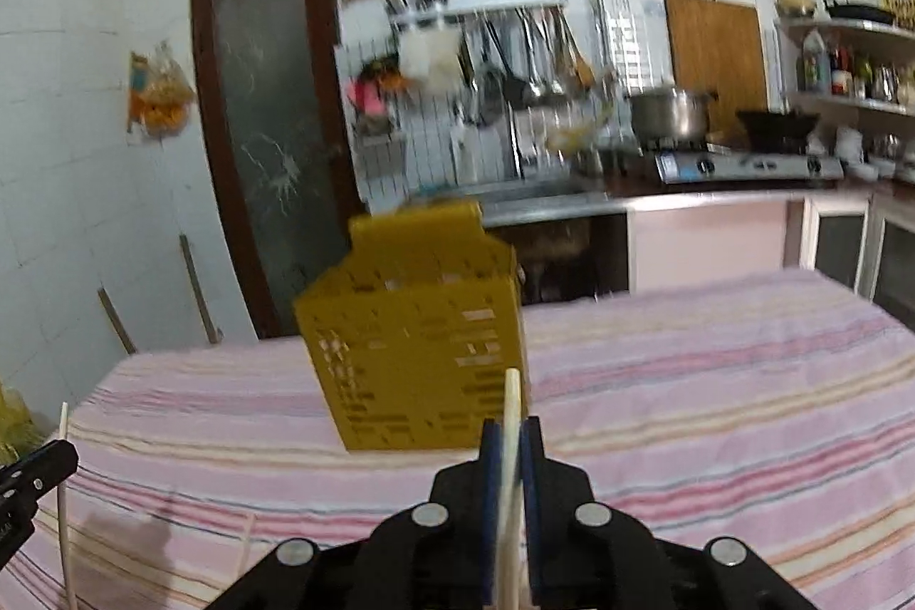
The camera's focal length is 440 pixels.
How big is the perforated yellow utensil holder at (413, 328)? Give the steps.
True span ≈ 18.2 cm
Edge pixels: (394, 214), (429, 449)
Span in the image = sqrt((429 - 394)^2 + (449 - 214)^2) = 238 px
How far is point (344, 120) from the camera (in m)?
1.415
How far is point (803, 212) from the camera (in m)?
1.070
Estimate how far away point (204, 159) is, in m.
1.402
